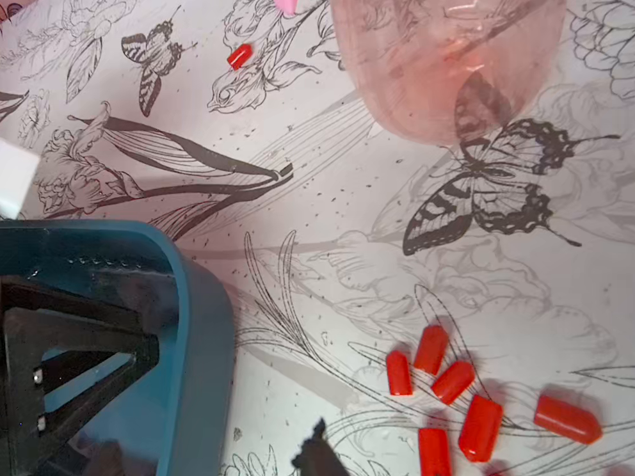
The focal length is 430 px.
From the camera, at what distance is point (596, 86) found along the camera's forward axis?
0.722 feet

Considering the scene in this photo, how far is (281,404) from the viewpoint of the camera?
0.755ft

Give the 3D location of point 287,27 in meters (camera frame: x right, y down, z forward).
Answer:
(-0.022, -0.133, 0.291)

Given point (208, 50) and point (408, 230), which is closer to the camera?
point (408, 230)

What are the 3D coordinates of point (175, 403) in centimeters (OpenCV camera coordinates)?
(-6.0, 6.5, 17.5)

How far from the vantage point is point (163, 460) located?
0.172m

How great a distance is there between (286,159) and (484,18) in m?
0.129

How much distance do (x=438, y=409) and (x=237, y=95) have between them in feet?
0.692

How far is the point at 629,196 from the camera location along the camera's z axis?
0.206m

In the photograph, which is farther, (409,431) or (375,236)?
(375,236)

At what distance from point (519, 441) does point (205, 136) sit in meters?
0.231

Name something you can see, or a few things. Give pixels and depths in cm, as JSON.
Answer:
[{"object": "pink spray bottle", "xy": [445, 11], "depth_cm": 16.0}]

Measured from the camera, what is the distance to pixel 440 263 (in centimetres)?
22.3

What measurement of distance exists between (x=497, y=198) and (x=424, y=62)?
0.249 ft

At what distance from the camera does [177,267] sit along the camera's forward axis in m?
0.193

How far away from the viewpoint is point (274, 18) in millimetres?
297

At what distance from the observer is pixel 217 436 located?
0.713 ft

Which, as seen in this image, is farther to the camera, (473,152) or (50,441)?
(473,152)
